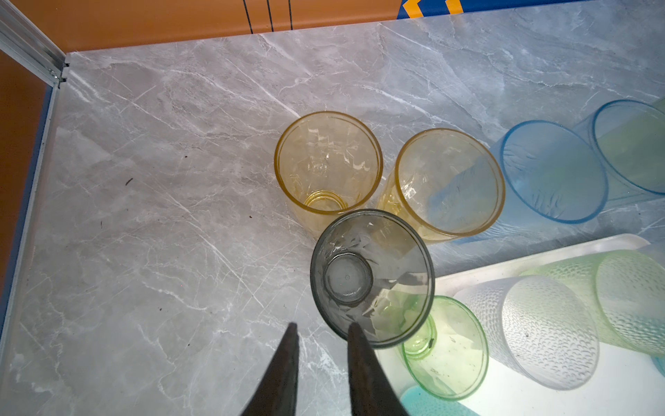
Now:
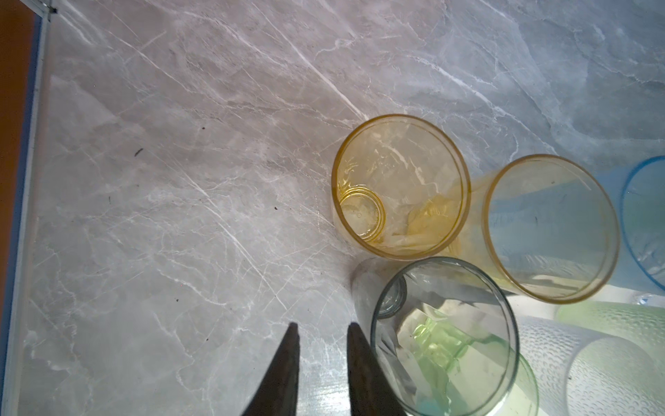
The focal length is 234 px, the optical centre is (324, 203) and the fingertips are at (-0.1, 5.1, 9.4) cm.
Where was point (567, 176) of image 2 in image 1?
[460, 143]
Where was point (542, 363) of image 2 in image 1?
[485, 313]
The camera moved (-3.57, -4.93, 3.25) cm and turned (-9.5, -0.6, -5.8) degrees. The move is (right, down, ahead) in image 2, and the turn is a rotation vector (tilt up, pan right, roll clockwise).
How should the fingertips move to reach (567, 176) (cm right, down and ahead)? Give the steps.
In image 1: (460, 143)
Lens distortion: small
Without the rotation = (460, 143) rotated by (9.5, 0.6, 5.8) degrees = (479, 114)
Shift in x = 479 − 567 = -88 px
Pixels from centre = 479 − 324 = 155 px
Depth = (focal length × move right − pixels from centre × move ahead) ÷ shift = (234 × (-3.57) − 155 × 3.25) ÷ (-88) = (-835.38 − 503.75) ÷ (-88) = -1339.13 ÷ (-88) = 15.2 cm
Right of the camera = (x − centre x) × depth ÷ focal length = (567 − 324) × 15.2 ÷ 234 = 15.8 cm
Down from the camera = (y − centre y) × depth ÷ focal length = (176 − 203) × 15.2 ÷ 234 = -1.8 cm
Offset = (right, down, depth) − fingertips = (15.8, -1.8, 15.2) − (-0.1, 5.1, 9.4) = (15.9, -6.9, 5.8) cm
Between the fingers? no
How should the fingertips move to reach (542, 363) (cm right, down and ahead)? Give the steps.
In image 1: (485, 313)
Lens distortion: small
Without the rotation = (485, 313) rotated by (9.5, 0.6, 5.8) degrees = (469, 284)
Shift in y = 284 − 363 = -79 px
Pixels from centre = 284 − 203 = 81 px
Depth = (focal length × move down − pixels from centre × move ahead) ÷ shift = (234 × (-4.93) − 81 × 3.25) ÷ (-79) = (-1153.62 − 263.25) ÷ (-79) = -1416.87 ÷ (-79) = 17.9 cm
Right of the camera ≈ 16.8 cm
Down from the camera ≈ 11.5 cm
Offset = (right, down, depth) − fingertips = (16.8, 11.5, 17.9) − (-0.1, 5.1, 9.4) = (16.9, 6.4, 8.5) cm
Between the fingers? no
